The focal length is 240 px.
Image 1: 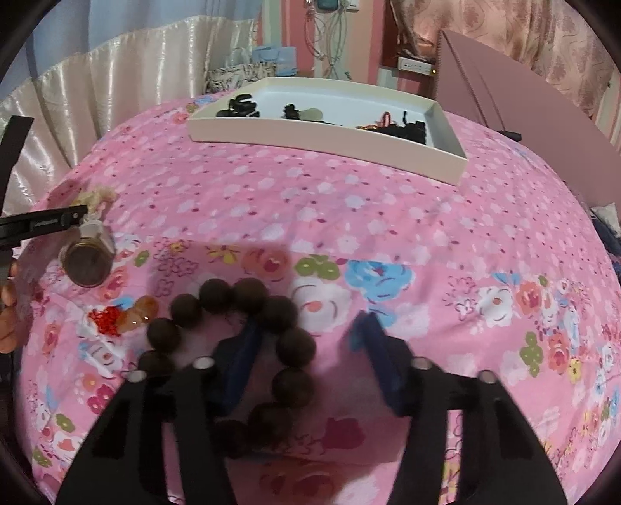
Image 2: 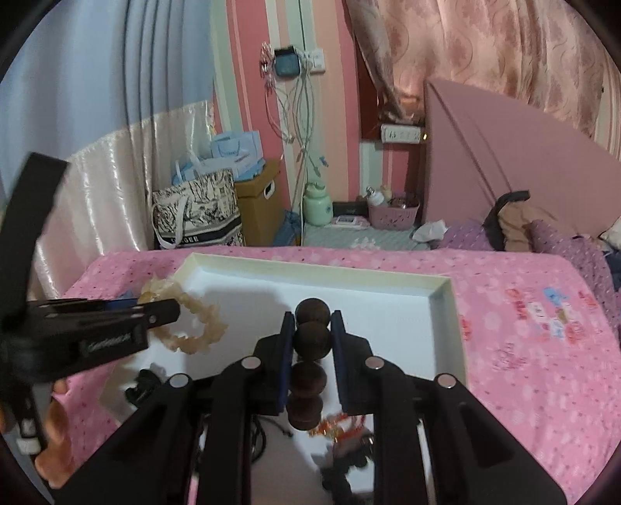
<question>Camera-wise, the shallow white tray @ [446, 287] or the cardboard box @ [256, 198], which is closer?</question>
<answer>shallow white tray</answer>
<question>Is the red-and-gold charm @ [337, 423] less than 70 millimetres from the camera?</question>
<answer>No</answer>
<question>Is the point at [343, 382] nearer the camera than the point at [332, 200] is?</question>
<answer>Yes</answer>
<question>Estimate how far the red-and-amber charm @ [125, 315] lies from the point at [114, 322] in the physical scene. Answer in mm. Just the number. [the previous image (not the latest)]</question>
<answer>10</answer>
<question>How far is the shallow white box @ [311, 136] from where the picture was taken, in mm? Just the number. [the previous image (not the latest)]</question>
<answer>220</answer>
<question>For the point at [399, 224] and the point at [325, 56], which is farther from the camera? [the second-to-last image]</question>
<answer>point at [325, 56]</answer>
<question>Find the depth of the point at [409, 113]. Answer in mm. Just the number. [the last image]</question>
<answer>704</answer>
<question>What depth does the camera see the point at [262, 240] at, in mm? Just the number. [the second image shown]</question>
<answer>788</answer>
